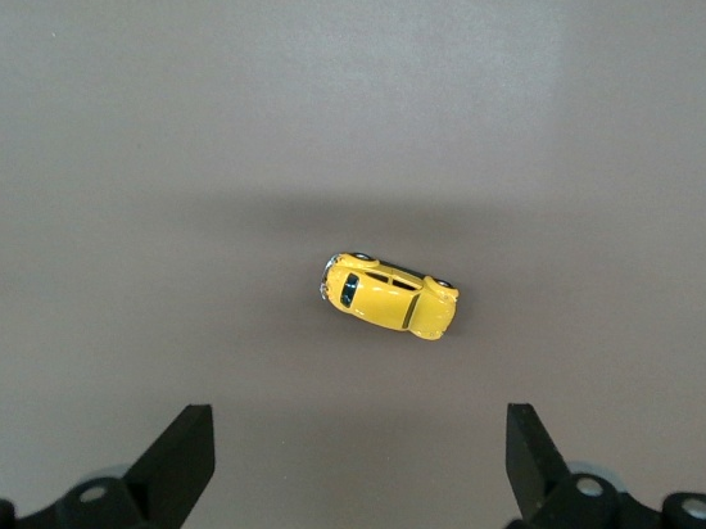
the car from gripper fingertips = 21.0 cm
